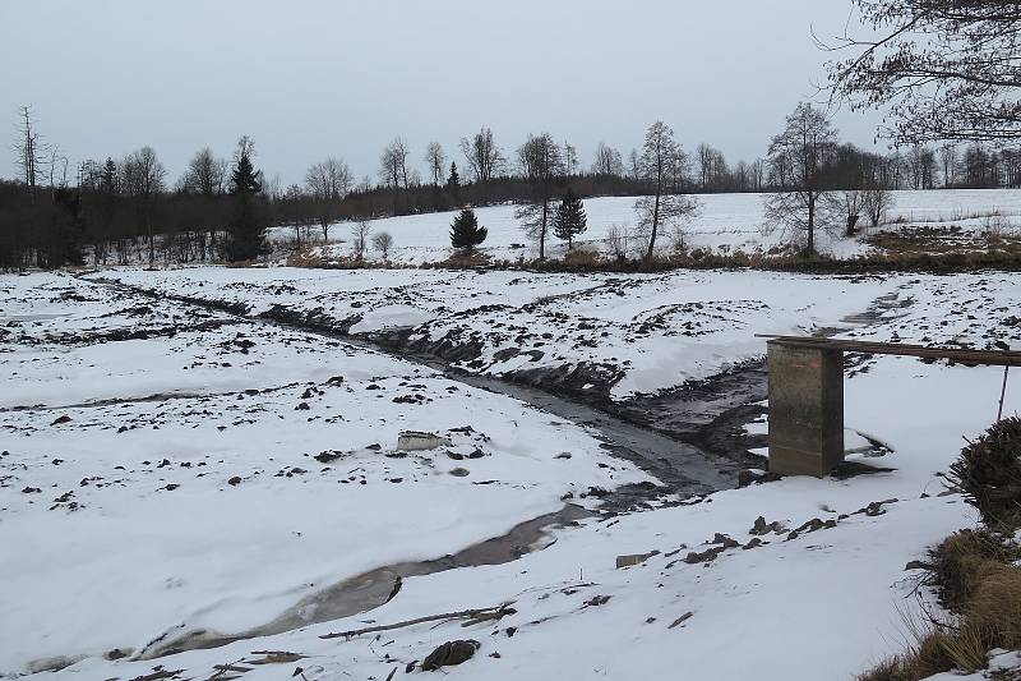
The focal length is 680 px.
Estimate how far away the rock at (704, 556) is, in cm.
502.0
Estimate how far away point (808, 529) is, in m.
5.338
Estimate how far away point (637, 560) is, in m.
5.598
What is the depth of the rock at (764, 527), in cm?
586.3
